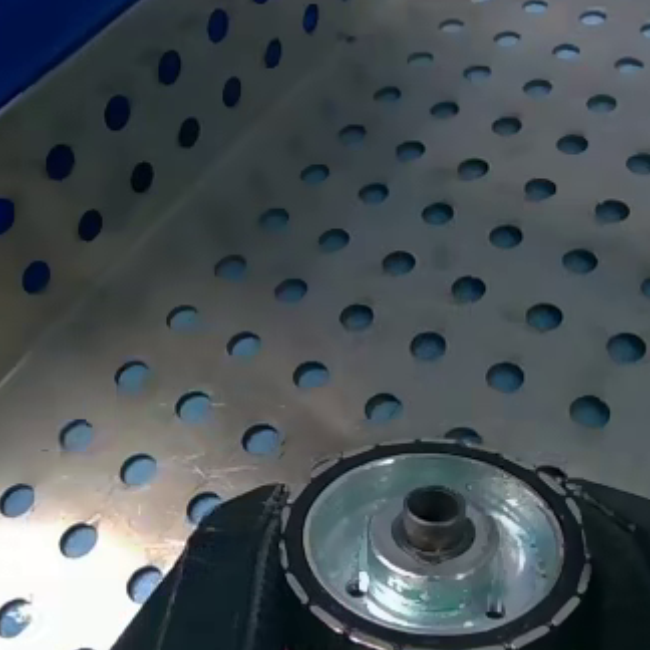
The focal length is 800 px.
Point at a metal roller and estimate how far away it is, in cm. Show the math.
Position in the image: (434, 558)
Endpoints: (297, 607), (576, 607)
Size in the image = 576 - 297 = 279 px
Real size ≈ 2.9 cm
Distance = focal length × real size / size in the image = 800 × 2.9 / 279 = 8.3 cm
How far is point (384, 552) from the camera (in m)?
0.086
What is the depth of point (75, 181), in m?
0.157
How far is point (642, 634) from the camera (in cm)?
7.2
